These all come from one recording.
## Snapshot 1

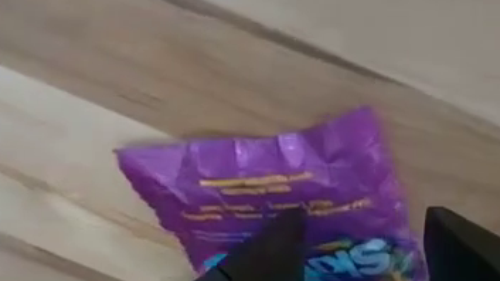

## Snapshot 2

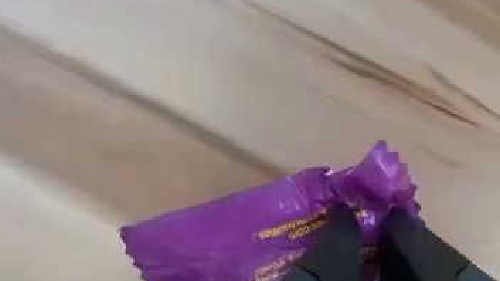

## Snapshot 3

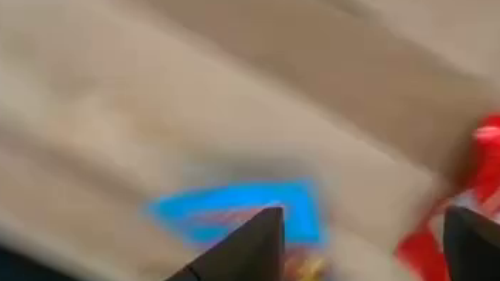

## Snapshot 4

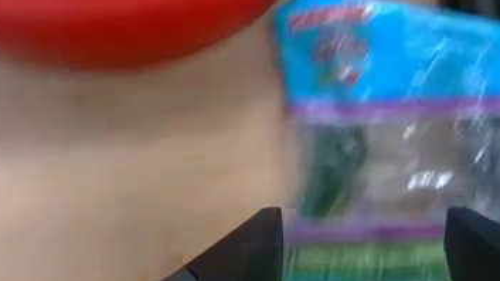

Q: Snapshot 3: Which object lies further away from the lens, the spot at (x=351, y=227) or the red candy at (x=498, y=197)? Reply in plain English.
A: The spot at (x=351, y=227) is further away.
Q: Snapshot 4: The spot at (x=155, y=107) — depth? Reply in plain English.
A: 6.0 in.
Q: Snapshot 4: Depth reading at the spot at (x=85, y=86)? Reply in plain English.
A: The spot at (x=85, y=86) sits about 6.0 in away.
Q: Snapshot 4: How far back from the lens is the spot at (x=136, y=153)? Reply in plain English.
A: I'd say 5.9 in.
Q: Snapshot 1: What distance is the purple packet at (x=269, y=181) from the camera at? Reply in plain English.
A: Looks like 5.2 in.
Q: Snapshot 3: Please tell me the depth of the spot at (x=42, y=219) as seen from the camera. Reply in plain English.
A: Roughly 12.3 in.
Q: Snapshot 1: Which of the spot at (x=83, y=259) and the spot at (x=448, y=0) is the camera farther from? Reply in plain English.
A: The spot at (x=83, y=259), it's more distant.
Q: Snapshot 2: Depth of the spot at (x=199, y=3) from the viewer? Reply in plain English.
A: That's 5.3 in.
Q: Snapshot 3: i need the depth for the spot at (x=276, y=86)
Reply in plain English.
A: 7.7 in.
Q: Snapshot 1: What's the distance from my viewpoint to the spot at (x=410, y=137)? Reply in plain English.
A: About 4.7 in.
